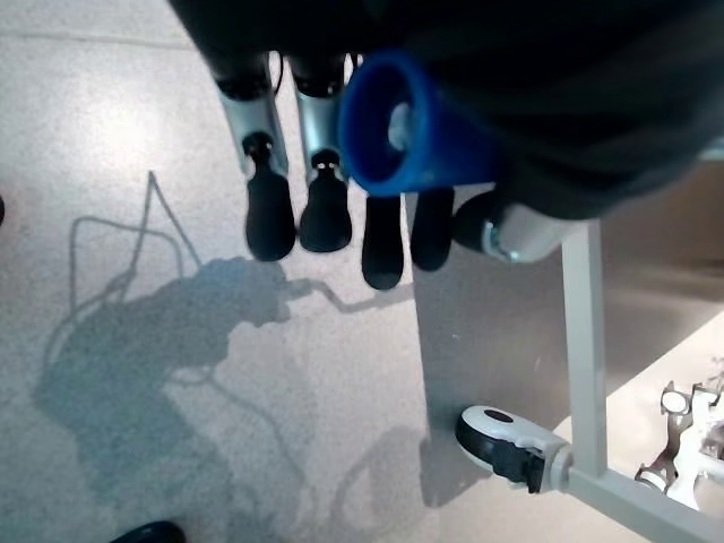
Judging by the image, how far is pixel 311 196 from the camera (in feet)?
0.393

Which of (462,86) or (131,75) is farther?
(131,75)

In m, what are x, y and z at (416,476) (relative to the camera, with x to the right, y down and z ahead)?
(0.073, 0.284, 0.544)

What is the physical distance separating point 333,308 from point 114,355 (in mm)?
233

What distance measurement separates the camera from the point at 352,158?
8.8cm

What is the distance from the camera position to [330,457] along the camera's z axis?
47.2cm

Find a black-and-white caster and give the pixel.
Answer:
[506, 442]

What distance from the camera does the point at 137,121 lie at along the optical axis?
337 mm

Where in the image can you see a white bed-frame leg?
[586, 339]

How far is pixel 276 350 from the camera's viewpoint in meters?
0.426

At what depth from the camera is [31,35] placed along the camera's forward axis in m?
0.289

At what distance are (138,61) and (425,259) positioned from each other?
375 mm

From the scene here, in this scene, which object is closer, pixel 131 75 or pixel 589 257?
pixel 131 75

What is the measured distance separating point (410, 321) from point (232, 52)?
1.514 ft

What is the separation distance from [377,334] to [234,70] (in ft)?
1.388

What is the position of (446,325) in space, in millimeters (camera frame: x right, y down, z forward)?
(121, 54, 557)

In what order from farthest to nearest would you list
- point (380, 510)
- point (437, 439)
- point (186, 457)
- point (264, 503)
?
1. point (437, 439)
2. point (380, 510)
3. point (264, 503)
4. point (186, 457)

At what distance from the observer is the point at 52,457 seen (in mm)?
323

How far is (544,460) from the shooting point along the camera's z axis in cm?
45.1
